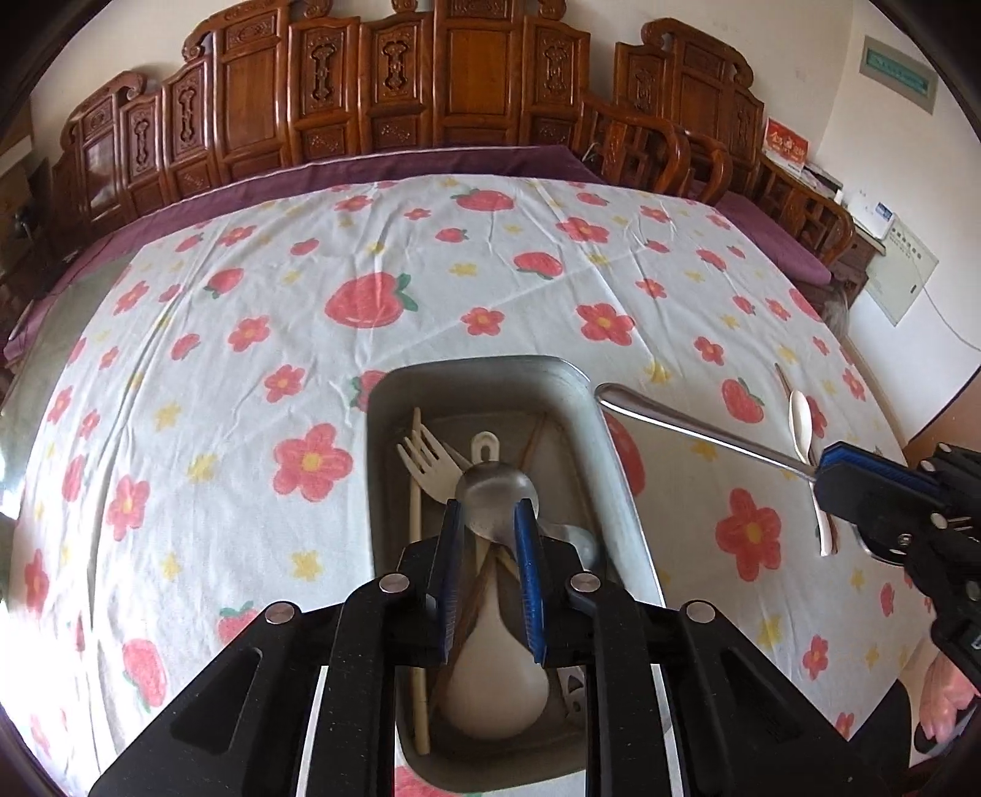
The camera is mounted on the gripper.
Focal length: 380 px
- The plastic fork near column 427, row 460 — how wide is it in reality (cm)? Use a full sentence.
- From the image, the width of the plastic fork near column 427, row 460 is estimated at 2.3 centimetres.
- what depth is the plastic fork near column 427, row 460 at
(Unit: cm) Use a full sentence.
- Relative to the camera, the plastic fork near column 427, row 460 sits at a depth of 20.2 centimetres.
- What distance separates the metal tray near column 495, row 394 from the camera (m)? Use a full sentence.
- The camera sees the metal tray near column 495, row 394 at a depth of 0.231 metres.
